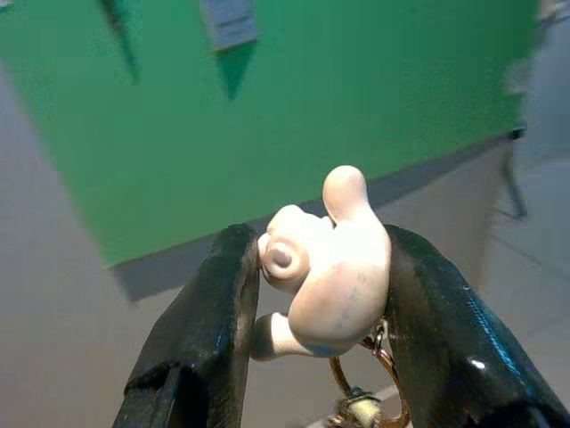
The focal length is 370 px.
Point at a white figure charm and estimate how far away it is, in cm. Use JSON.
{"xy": [331, 262], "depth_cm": 8.1}
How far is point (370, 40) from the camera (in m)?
0.378
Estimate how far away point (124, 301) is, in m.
0.412
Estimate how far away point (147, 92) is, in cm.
31.3
